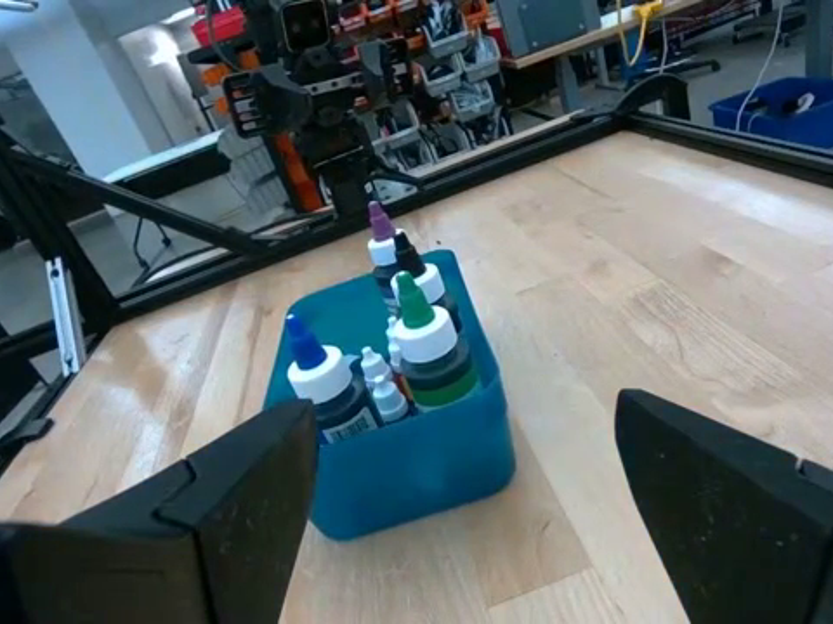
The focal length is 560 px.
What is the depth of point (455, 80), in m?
2.564
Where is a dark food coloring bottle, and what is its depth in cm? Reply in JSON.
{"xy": [327, 383], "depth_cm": 26.1}
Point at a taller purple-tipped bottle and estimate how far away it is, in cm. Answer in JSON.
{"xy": [384, 252], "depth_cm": 33.7}
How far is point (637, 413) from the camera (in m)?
0.098
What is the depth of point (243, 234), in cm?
77.9
